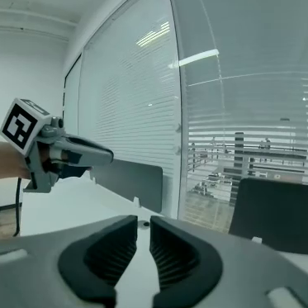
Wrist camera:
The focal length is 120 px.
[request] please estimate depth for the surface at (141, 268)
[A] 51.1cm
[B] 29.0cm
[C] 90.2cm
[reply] B
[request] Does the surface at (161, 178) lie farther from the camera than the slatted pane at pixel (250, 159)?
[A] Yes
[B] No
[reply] A
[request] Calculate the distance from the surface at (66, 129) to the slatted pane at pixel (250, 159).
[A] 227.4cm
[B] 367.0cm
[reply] A
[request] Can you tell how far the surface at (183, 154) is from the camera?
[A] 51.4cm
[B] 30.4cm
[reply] A
